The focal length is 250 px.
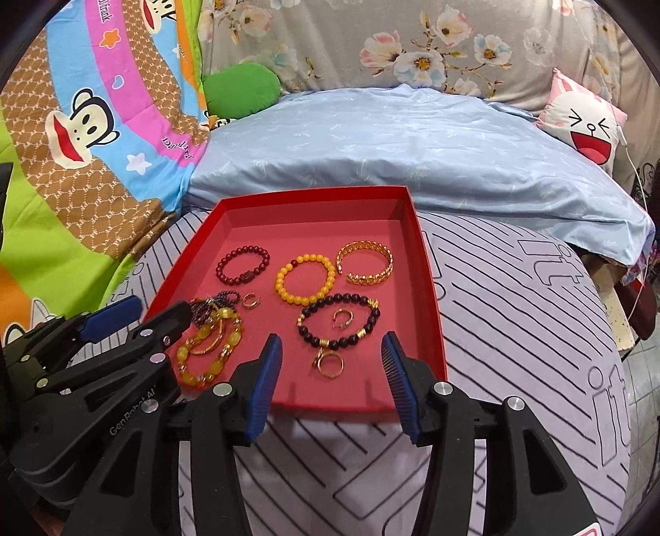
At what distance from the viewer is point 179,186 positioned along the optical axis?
426 millimetres

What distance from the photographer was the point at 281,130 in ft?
1.828

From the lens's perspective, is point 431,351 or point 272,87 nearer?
point 431,351

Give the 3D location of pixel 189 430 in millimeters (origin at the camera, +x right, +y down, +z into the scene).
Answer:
(-45, 48, 61)

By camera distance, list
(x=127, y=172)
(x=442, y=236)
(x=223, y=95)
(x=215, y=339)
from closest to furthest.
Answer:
(x=215, y=339), (x=442, y=236), (x=127, y=172), (x=223, y=95)

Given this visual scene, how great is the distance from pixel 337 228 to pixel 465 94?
3.489 ft

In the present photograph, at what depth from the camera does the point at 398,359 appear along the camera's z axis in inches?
3.86

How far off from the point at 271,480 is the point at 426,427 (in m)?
0.139

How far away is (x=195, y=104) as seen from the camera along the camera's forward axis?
0.595 meters

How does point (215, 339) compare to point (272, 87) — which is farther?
point (272, 87)

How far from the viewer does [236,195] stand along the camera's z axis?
0.446m

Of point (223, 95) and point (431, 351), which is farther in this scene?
point (223, 95)

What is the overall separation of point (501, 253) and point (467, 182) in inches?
6.48

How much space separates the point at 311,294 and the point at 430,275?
4.51 inches

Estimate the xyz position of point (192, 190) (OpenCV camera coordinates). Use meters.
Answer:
(-0.288, -0.181, 0.453)

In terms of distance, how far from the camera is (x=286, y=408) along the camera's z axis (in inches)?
5.49

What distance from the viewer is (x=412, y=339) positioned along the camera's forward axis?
7.78 inches

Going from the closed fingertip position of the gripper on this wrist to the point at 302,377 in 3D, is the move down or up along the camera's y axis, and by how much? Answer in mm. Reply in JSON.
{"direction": "down", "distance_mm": 42}

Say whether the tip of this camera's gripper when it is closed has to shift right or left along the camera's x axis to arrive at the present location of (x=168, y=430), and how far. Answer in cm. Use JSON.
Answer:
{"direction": "left", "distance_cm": 5.4}

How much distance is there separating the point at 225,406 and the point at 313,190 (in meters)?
0.266

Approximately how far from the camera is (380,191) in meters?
0.283

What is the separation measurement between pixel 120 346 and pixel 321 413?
11.5 centimetres

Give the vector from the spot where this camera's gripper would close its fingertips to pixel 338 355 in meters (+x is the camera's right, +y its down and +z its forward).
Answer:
(0.005, 0.025, 0.066)

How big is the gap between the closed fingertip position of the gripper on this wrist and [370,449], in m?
0.087

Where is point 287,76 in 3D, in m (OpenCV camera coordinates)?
(-0.193, -0.894, 0.864)

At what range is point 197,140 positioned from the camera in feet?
1.791

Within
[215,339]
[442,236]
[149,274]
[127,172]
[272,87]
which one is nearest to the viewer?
[215,339]
